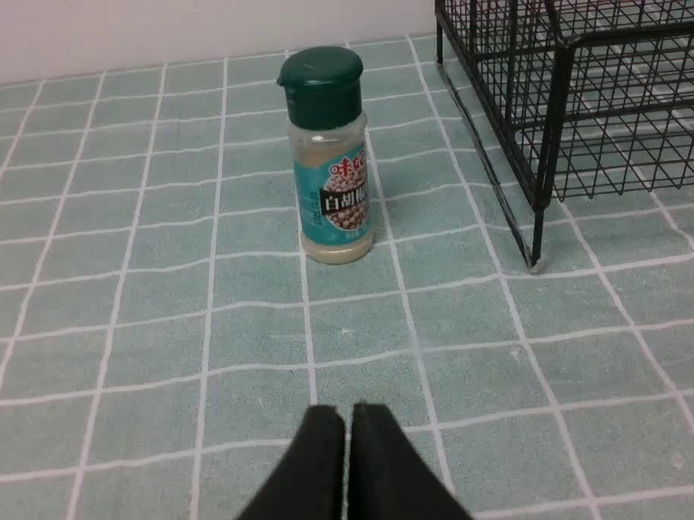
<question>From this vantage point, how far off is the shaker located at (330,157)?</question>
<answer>318 mm</answer>
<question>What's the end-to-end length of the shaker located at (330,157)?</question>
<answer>106 mm</answer>
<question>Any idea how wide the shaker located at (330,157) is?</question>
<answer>35 mm</answer>
